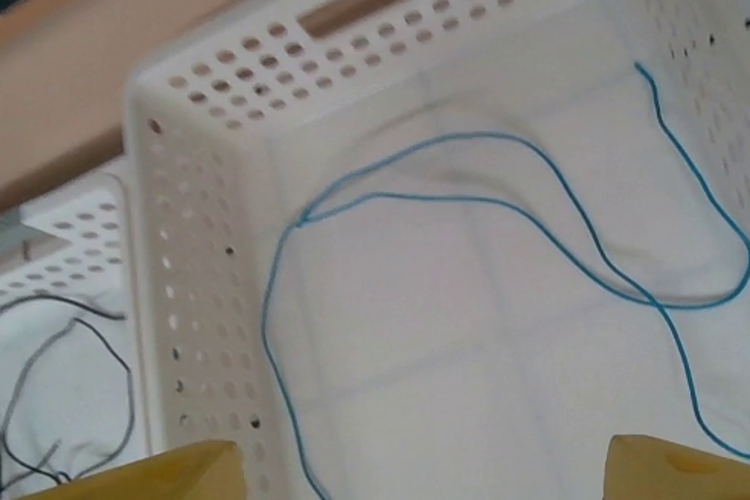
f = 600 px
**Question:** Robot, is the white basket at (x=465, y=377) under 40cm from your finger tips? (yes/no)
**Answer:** yes

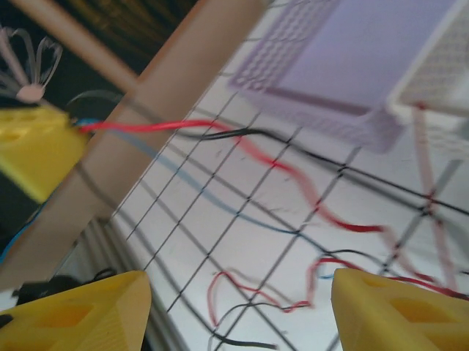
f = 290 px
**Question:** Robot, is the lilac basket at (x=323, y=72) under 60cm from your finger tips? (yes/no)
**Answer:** yes

